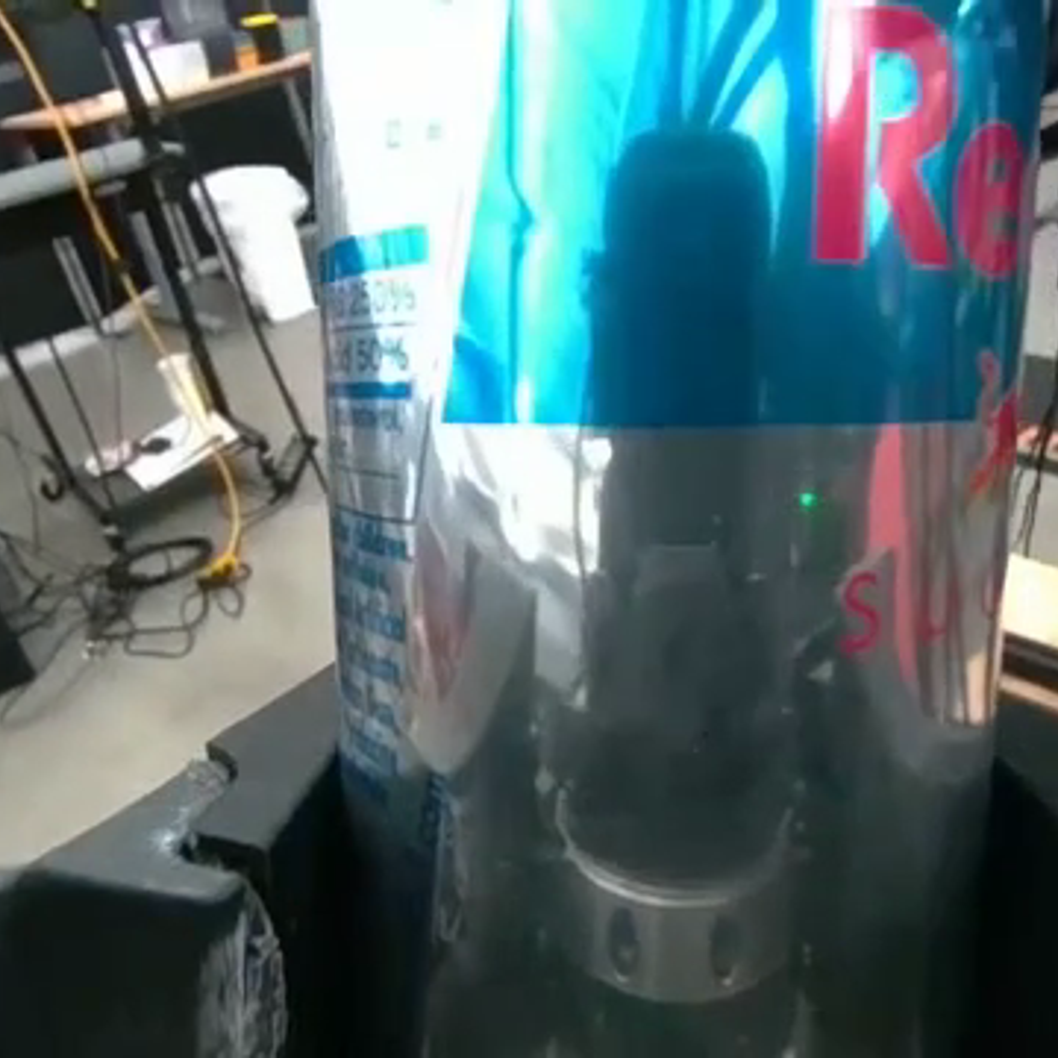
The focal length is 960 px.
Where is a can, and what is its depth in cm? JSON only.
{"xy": [677, 201], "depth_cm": 6.2}
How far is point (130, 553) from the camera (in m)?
2.716
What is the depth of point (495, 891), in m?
0.070
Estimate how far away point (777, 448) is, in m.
0.065
